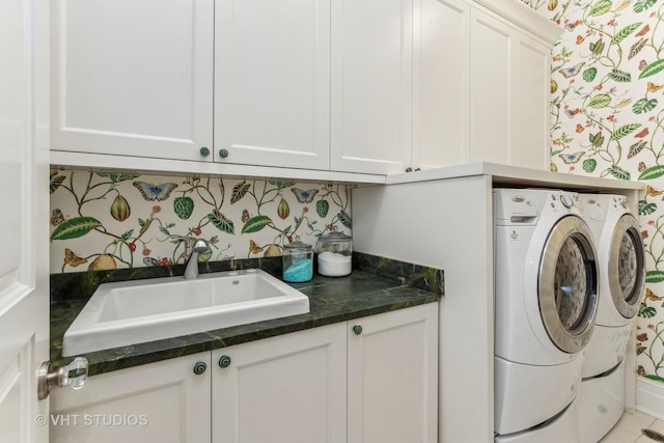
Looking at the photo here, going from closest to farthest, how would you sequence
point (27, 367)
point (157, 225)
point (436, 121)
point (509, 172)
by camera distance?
point (27, 367)
point (509, 172)
point (157, 225)
point (436, 121)

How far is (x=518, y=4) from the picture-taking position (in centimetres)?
193

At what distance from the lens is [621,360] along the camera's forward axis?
1.72 meters

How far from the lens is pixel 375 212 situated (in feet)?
5.43

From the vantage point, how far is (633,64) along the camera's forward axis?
6.32 feet

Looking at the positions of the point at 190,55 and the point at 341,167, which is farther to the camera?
the point at 341,167

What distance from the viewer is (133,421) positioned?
765 millimetres

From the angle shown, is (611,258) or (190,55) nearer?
(190,55)

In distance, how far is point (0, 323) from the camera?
410 mm

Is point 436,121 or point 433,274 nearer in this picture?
point 433,274

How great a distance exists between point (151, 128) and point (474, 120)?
5.47ft

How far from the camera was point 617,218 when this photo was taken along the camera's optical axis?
1.57 metres

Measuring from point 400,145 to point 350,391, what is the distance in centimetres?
115

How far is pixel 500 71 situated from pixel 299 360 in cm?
203

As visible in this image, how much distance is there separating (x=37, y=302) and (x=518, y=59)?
2.58 m

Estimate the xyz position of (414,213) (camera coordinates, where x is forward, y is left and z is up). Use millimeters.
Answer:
(1396, -376, 38)

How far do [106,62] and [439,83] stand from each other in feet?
4.93

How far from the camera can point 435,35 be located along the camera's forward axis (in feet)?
5.40

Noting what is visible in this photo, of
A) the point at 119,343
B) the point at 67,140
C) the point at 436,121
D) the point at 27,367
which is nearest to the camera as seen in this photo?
the point at 27,367

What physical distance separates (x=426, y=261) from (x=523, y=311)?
1.29ft

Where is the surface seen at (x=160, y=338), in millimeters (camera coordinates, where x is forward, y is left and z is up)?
(827, 464, -317)

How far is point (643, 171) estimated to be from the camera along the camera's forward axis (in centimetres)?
189

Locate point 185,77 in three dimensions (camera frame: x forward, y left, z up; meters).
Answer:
(1.08, 0.52, 0.51)
